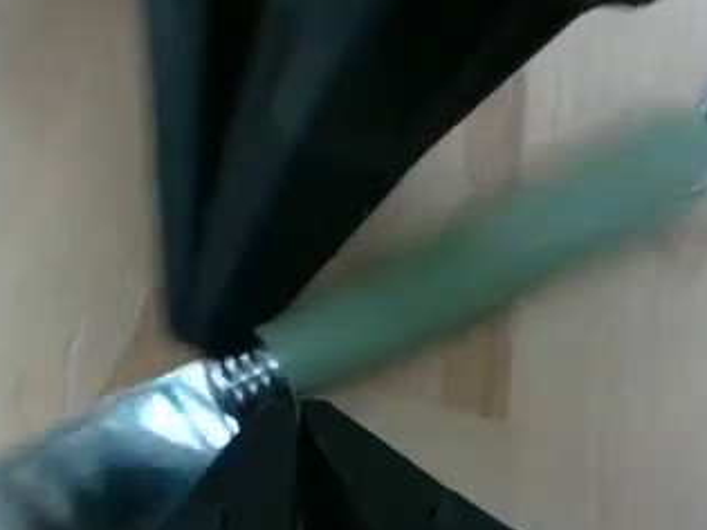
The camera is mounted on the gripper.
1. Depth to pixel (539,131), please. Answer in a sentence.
The camera is separated from pixel (539,131) by 12.8 centimetres.
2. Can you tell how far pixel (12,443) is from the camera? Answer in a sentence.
Looking through the camera, pixel (12,443) is about 9.6 centimetres away.
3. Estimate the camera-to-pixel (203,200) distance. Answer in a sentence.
The range from the camera to pixel (203,200) is 10.2 centimetres.
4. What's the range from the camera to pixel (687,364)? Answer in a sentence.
Relative to the camera, pixel (687,364) sits at a depth of 11.9 centimetres.
